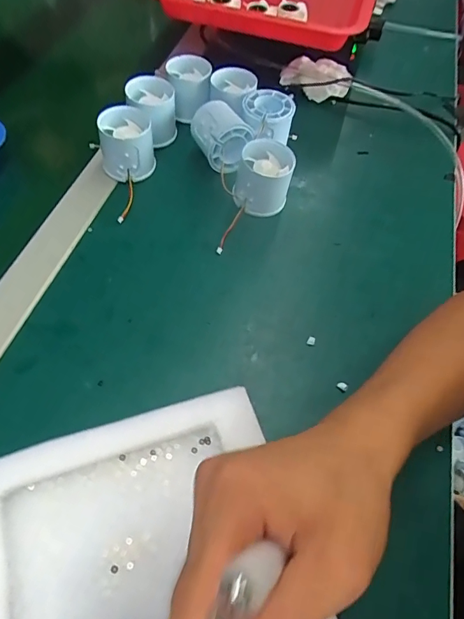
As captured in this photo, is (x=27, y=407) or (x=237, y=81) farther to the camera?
(x=237, y=81)

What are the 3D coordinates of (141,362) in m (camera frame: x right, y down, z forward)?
(-0.072, 0.042, 0.343)

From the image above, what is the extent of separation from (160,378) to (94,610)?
0.15 m

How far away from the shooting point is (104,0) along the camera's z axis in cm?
121.5

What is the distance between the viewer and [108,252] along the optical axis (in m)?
0.39

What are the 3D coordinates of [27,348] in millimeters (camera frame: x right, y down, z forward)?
(-159, 30, 334)

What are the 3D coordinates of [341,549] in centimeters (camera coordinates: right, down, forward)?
(4.1, 8.9, 15.9)

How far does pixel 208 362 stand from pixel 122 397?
0.234ft

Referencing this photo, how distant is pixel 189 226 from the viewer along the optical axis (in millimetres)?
425

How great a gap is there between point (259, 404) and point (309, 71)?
407 millimetres

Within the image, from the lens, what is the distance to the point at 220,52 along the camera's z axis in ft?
1.86

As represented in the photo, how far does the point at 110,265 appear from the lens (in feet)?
1.26

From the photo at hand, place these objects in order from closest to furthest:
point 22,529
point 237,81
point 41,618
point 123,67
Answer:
point 41,618
point 22,529
point 237,81
point 123,67

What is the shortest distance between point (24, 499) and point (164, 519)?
89mm

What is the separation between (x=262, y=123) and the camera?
43.6 cm

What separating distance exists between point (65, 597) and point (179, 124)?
0.46 metres

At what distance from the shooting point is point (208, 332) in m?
0.36

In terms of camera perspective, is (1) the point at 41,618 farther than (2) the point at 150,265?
No

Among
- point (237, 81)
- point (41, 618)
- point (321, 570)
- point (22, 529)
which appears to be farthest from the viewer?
point (237, 81)

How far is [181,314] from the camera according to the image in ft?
1.21

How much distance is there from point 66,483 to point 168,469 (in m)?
0.07

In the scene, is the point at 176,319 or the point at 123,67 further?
the point at 123,67

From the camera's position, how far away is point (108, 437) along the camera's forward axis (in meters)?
0.28
